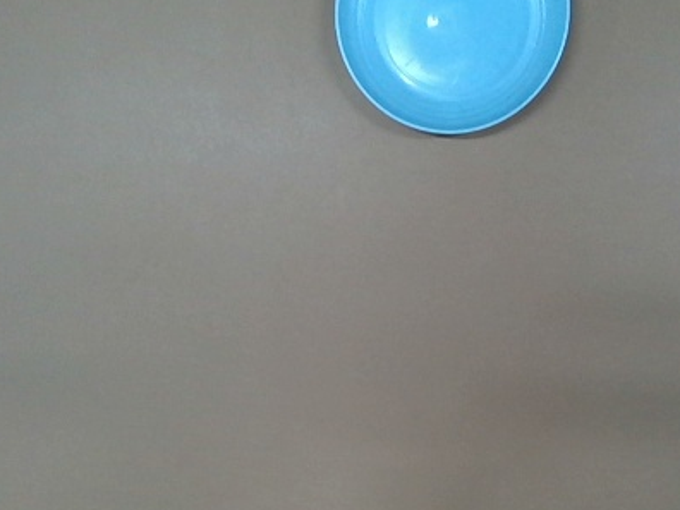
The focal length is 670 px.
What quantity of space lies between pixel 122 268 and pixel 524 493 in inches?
17.63

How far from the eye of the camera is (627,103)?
22.85 inches

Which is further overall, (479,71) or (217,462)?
(217,462)

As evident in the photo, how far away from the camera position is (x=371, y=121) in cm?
61.6

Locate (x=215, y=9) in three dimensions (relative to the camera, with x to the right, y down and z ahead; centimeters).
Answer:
(-11.0, -21.9, 62.9)

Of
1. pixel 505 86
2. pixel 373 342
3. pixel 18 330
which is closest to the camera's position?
pixel 505 86

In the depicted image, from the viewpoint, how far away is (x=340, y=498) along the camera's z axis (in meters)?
0.652

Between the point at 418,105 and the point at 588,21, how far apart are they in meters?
0.166

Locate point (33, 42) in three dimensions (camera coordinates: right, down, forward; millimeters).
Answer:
(-279, -193, 657)

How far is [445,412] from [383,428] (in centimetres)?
6.2

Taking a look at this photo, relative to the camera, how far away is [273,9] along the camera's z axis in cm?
62.1

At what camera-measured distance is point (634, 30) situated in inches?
22.63

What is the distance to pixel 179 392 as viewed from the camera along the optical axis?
0.667 meters

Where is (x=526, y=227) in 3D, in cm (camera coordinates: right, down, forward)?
(17.2, -2.5, 60.3)

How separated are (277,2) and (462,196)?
0.239 m

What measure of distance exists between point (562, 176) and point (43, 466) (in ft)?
1.934

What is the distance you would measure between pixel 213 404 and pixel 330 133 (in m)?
0.286

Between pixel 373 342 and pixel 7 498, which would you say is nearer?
pixel 373 342

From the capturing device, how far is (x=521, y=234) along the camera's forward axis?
0.604 metres

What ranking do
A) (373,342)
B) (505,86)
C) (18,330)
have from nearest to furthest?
(505,86), (373,342), (18,330)

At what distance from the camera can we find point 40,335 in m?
0.683

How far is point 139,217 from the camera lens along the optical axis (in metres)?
0.657

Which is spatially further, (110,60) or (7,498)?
(7,498)
